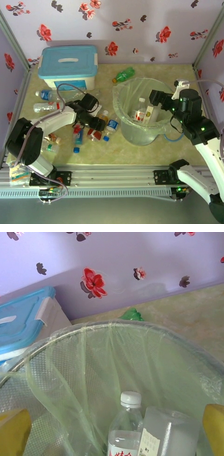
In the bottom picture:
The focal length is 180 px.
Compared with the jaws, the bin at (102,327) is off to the left.
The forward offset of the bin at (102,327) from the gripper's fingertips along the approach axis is 11.6 centimetres.
